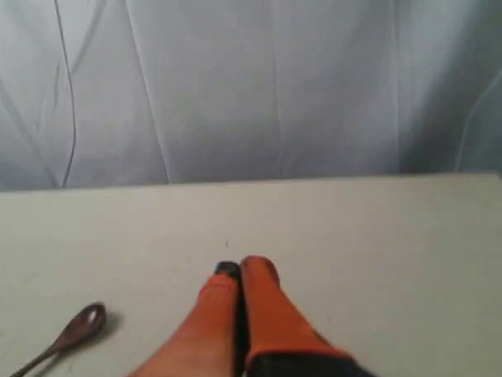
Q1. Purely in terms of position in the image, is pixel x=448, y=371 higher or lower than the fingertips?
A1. Lower

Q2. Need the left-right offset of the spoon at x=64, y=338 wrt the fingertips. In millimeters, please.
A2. 185 millimeters to the left

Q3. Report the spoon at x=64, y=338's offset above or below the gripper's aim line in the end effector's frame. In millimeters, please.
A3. 241 millimeters down

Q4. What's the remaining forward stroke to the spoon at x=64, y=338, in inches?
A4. Approx. 10.3 inches

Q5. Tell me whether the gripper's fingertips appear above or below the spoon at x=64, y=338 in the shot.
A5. Above

